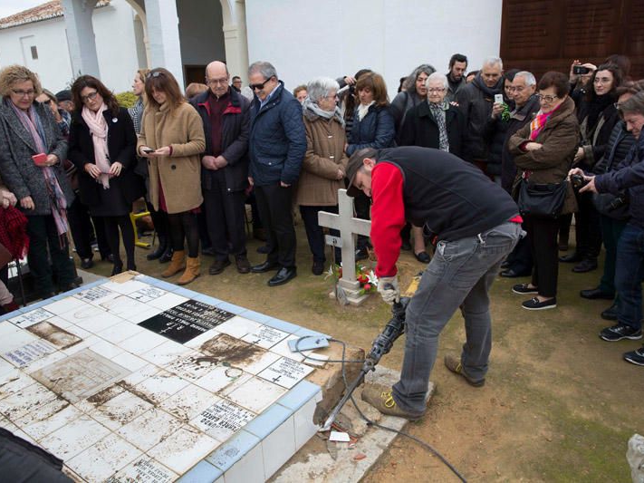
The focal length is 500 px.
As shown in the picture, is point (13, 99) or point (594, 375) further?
point (13, 99)

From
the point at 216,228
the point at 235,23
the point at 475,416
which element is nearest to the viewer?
the point at 475,416

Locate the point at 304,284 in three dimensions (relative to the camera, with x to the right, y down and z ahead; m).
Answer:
(-0.17, 0.42, 4.93)

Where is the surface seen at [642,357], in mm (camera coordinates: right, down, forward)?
(2143, 775, 3311)

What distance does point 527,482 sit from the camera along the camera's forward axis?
2.42 metres

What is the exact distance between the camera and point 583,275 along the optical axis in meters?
4.81

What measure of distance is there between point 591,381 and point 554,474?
0.97 m

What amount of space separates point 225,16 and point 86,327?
10002 mm

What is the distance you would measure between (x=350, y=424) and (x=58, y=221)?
11.1ft

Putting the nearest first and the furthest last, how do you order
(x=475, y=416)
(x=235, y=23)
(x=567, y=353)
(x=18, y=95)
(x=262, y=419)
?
(x=262, y=419) < (x=475, y=416) < (x=567, y=353) < (x=18, y=95) < (x=235, y=23)

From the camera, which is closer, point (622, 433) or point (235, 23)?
point (622, 433)

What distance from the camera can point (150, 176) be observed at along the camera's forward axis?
490 centimetres

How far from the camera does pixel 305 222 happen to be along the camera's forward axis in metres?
5.06

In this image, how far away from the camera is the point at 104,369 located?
2.90 m

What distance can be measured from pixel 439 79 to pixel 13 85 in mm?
3752

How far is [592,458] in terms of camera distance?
2540 millimetres

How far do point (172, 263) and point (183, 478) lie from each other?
3.46m

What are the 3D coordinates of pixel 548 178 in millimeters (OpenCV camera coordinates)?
(1766, -494, 3872)

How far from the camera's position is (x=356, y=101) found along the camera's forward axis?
5.23 meters

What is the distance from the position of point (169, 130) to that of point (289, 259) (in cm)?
166

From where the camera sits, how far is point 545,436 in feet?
8.92

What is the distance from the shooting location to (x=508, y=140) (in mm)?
4317

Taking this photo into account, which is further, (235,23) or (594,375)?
(235,23)
